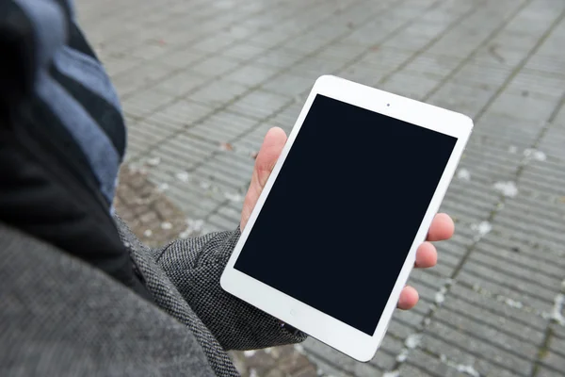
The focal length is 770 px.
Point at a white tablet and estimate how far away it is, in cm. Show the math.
Location: (346, 212)
Opposite edges: (292, 325), (402, 99)
Span in the image = √((402 - 292)² + (325 - 99)²) = 251 px
Actual span ≈ 19.3 cm
Depth = focal length · actual span / span in the image = 770 · 19.3 / 251 = 59.2 cm
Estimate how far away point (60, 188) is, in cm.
38.9
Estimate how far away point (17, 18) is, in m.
0.36
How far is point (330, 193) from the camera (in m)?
0.60
